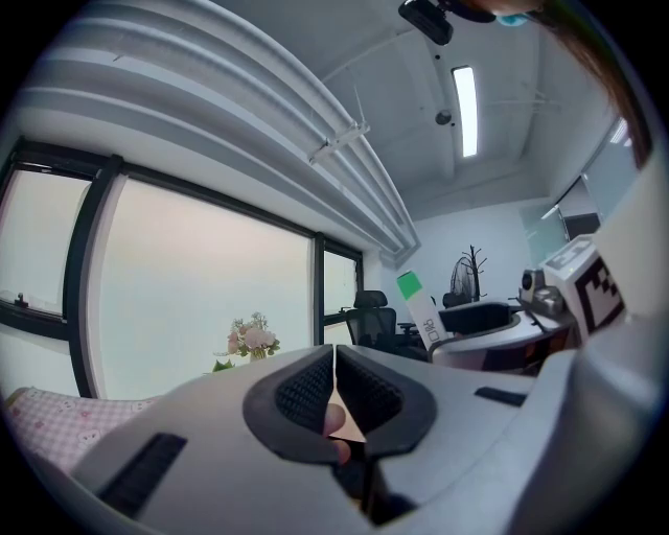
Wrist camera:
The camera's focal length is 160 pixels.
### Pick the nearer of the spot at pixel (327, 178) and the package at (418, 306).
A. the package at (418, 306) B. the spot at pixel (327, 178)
A.

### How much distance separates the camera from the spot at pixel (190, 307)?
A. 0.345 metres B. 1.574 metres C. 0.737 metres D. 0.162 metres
C.

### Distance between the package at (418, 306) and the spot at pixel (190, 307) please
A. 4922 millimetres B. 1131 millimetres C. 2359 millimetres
B.

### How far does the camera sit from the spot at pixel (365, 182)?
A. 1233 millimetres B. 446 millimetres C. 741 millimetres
A.

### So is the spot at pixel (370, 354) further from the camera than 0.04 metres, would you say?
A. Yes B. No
A.

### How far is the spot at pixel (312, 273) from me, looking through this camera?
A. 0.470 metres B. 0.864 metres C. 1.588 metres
C.

